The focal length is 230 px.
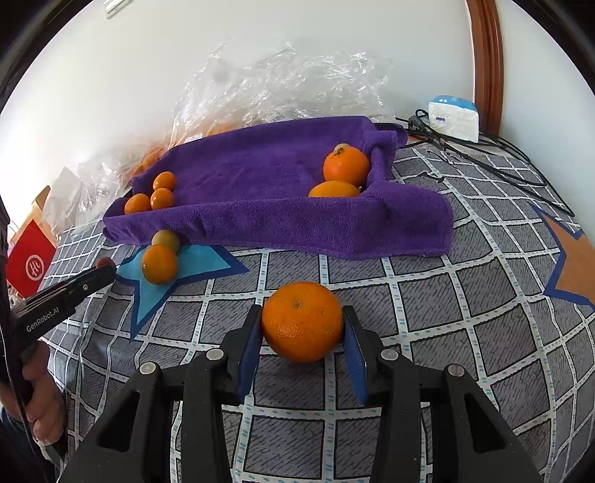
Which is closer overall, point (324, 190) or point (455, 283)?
point (455, 283)

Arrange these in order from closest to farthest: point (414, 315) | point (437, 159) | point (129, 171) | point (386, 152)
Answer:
point (414, 315) → point (386, 152) → point (437, 159) → point (129, 171)

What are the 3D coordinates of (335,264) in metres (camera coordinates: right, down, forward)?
(0.023, 0.008, 0.154)

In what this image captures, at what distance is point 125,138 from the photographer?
1.397 ft

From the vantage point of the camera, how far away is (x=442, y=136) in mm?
280

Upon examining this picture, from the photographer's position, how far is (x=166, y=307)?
152 mm

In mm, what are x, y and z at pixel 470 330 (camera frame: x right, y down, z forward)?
(98, 45, 100)

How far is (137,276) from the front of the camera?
0.182m

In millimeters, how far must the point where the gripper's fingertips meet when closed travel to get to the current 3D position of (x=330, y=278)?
32

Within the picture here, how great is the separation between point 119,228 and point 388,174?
0.292 metres

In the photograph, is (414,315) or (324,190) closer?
(414,315)

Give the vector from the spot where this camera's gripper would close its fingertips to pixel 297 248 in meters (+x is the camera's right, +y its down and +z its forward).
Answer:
(-0.004, -0.040, 0.037)

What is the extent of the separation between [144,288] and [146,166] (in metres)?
0.353

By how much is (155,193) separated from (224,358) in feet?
0.782

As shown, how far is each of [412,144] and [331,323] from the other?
0.281 meters

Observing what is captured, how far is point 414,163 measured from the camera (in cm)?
22.1

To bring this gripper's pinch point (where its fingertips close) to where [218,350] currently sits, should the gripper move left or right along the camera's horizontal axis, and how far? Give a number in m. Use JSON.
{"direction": "left", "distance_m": 0.033}

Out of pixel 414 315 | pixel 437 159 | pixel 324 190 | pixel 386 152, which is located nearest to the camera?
pixel 414 315

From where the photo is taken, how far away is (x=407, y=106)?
0.382 m

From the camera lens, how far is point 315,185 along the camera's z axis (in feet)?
0.683

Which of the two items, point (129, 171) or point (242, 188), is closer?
point (242, 188)

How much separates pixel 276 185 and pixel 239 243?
8.3 cm

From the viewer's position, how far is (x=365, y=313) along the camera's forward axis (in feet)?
0.413

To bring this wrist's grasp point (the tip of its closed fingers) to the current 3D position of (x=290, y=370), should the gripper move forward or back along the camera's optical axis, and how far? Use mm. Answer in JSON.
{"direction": "back", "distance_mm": 19}

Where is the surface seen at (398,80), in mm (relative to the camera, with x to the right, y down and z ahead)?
(200, -360, 346)

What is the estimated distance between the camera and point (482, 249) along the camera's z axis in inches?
4.99

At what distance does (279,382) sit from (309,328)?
4.0 centimetres
